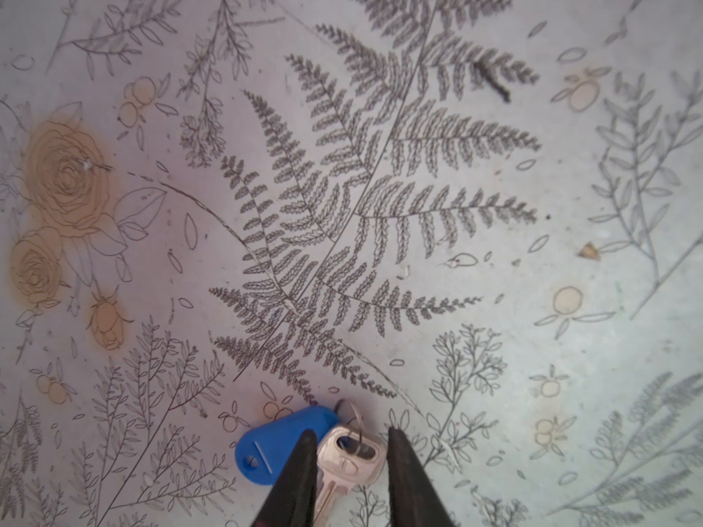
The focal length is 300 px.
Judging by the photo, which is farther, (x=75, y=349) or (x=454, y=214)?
(x=75, y=349)

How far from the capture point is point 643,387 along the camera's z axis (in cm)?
8.9

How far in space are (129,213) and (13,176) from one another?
0.056 meters

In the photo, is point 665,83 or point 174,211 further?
point 174,211

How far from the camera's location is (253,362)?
11.3 cm

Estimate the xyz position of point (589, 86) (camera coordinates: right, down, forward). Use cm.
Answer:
(6.8, -4.7, 8.6)

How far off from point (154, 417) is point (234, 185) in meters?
0.099

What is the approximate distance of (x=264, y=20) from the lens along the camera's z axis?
0.329ft

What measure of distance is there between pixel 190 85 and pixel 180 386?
10.8 cm

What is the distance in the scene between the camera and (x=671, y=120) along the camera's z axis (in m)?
0.083

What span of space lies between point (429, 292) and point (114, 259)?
124 mm

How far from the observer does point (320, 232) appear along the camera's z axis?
0.104 m

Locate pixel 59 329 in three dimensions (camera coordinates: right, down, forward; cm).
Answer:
(-12.8, 2.7, 12.9)

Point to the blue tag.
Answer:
(274, 448)

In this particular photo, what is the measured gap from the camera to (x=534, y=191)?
0.296 feet

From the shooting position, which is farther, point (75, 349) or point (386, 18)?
point (75, 349)

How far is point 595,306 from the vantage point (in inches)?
3.54

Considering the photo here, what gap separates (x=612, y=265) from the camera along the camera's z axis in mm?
88
